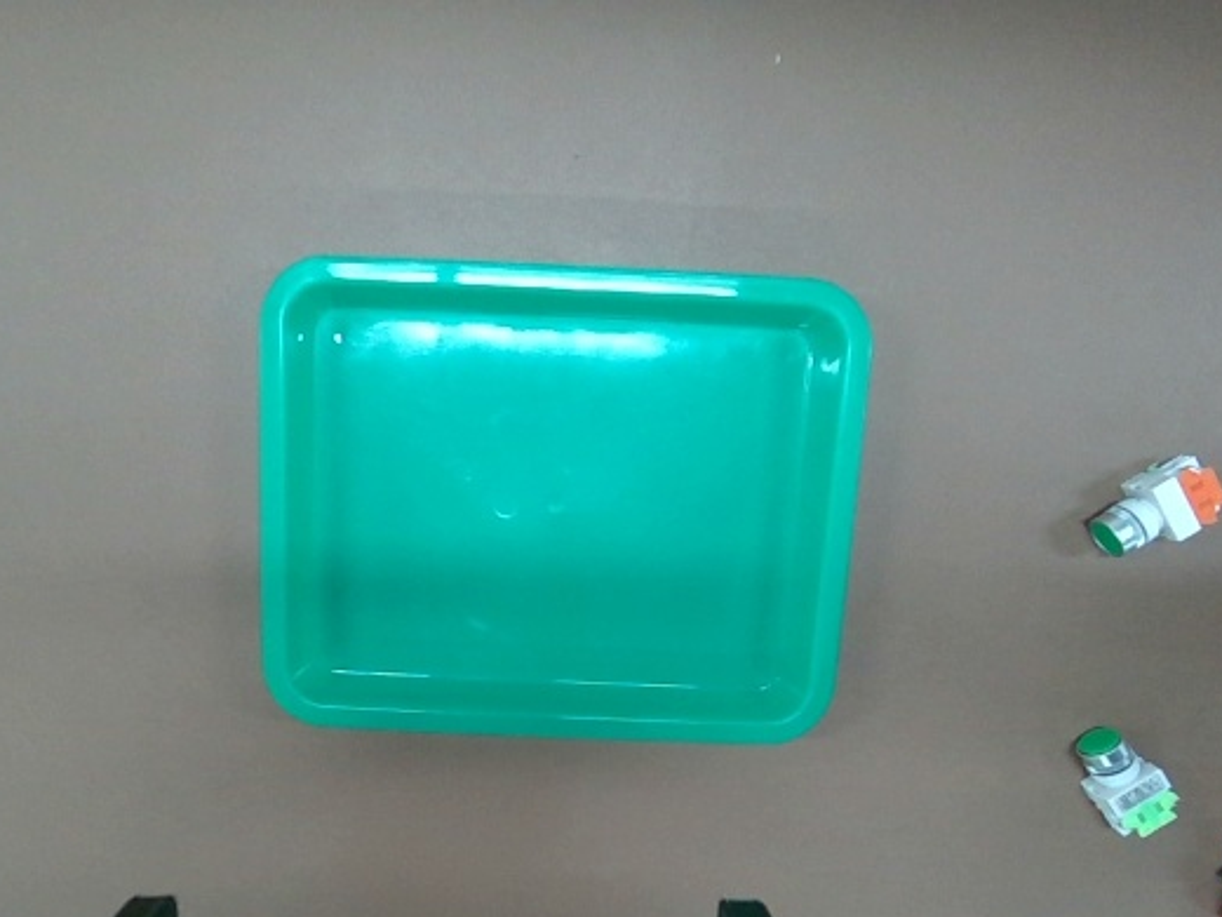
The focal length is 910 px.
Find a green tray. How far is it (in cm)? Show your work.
Location: (560, 487)
Edge pixels: (265, 490), (854, 511)
Apparent size = sqrt((854 - 265)^2 + (511 - 490)^2) = 589 px
True size ≈ 32.9 cm
Depth = focal length * true size / apparent size = 910 * 32.9 / 589 = 50.8 cm
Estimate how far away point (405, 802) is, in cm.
57.3
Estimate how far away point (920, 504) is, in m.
0.540
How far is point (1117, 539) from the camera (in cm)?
52.0
